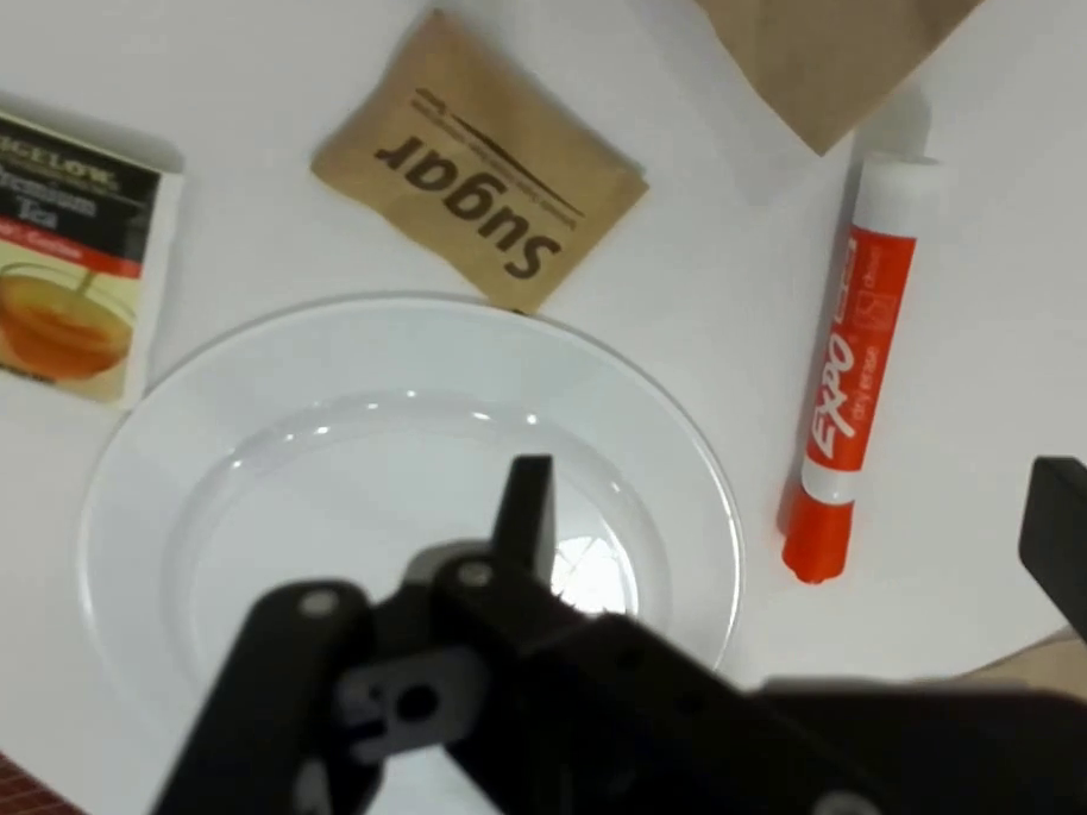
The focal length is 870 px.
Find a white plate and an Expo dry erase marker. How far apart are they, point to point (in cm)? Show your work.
White plate: pixel (402, 345), depth ~ 21.8 cm
Expo dry erase marker: pixel (860, 357), depth ~ 21.5 cm
Gap in the image plane ~ 11.4 cm
Depth gap = 21.8 - 21.5 = 0.3 cm
Distance = sqrt(gap in the image plane**2 + depth gap**2) = sqrt(11.4**2 + 0.3**2) = 11.4 cm
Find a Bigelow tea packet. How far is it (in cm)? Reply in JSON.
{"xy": [39, 244], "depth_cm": 19.7}
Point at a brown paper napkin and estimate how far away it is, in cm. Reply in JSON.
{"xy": [842, 30], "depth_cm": 18.3}
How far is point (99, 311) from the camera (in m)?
0.206
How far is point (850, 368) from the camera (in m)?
0.217
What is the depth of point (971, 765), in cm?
8.5
